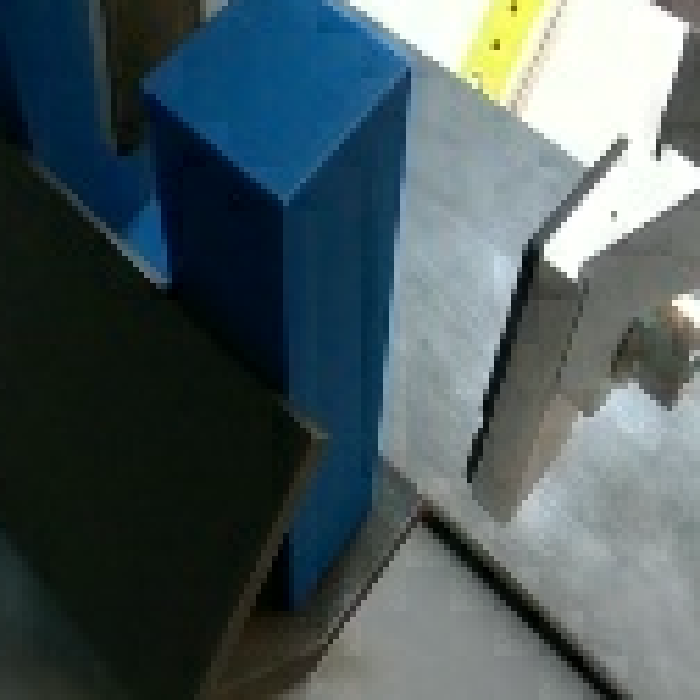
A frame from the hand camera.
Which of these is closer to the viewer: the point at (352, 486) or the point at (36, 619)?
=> the point at (36, 619)
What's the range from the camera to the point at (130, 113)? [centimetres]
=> ~15.8 centimetres
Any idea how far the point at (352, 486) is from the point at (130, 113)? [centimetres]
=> ~7.9 centimetres
